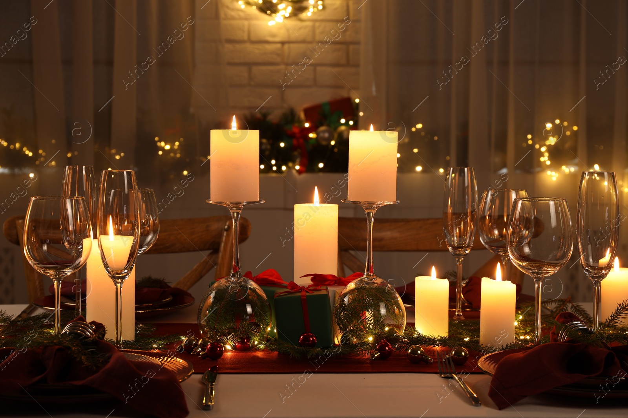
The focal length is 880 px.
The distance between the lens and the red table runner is 1177 millimeters.
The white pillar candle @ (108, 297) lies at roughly 1263 millimeters from the camera.
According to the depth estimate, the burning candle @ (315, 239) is 1365 millimeters from the camera.
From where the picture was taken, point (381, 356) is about 1199 millimeters away.
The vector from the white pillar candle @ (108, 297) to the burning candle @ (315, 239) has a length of 323 millimeters.
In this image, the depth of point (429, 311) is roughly 1291 millimeters.
